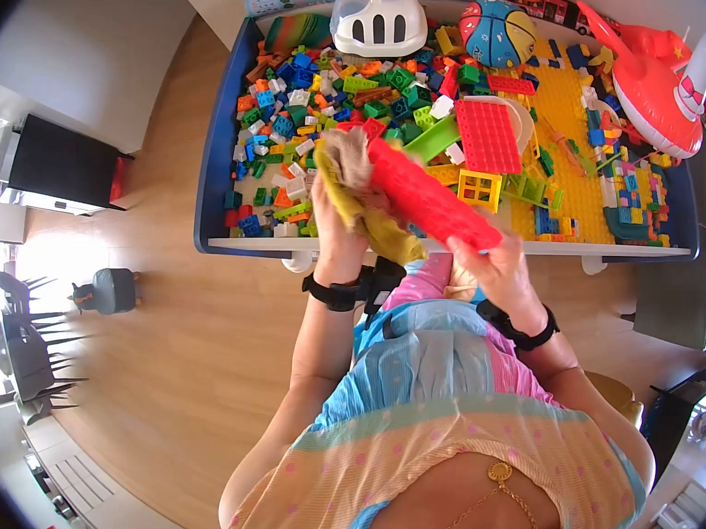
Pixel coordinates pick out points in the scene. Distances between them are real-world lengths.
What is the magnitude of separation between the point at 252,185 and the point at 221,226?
95 mm

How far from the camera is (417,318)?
0.433 m

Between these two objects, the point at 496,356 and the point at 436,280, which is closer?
the point at 496,356

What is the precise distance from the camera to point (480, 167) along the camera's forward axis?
1.183 feet

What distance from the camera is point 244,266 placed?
1332 millimetres

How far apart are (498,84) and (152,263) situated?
174.8 cm

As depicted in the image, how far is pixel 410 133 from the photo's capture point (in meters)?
0.402

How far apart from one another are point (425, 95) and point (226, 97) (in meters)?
0.361

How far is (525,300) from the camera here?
24.1 centimetres

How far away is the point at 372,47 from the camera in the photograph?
38.2cm

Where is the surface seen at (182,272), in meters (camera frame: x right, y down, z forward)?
(-0.929, 0.050, 1.324)

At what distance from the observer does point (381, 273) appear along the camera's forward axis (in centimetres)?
32.8

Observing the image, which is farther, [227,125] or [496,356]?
[227,125]

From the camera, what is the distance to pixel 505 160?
36.1 cm

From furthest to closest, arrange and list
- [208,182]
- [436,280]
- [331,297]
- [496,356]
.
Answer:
1. [436,280]
2. [208,182]
3. [331,297]
4. [496,356]

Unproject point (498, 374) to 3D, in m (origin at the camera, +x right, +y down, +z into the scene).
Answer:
(0.136, 0.106, 0.227)

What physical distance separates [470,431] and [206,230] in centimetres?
45.7

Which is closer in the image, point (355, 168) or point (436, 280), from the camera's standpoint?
point (355, 168)

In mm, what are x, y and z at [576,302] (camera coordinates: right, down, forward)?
(956, 176, 917)

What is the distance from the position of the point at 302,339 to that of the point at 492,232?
0.262 m

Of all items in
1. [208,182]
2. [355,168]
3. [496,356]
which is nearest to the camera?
[355,168]

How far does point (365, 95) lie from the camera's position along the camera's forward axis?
420mm

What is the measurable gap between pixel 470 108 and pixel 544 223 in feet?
0.742
